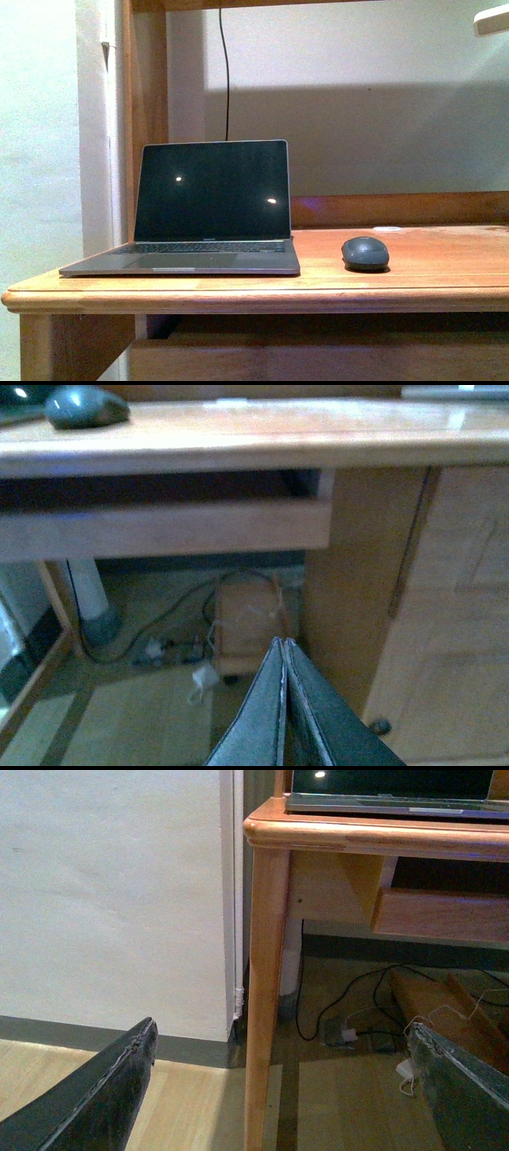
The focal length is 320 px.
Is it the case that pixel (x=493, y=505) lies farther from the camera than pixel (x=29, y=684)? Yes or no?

No

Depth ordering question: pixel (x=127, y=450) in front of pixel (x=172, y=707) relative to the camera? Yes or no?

Yes

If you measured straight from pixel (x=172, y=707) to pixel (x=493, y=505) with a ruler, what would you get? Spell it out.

One hundred two centimetres

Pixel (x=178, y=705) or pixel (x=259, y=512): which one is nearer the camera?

Pixel (x=259, y=512)

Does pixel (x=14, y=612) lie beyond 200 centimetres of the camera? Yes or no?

No

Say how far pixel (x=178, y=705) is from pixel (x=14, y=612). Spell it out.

Sixty centimetres

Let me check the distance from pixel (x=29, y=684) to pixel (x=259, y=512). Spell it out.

One hundred nine centimetres

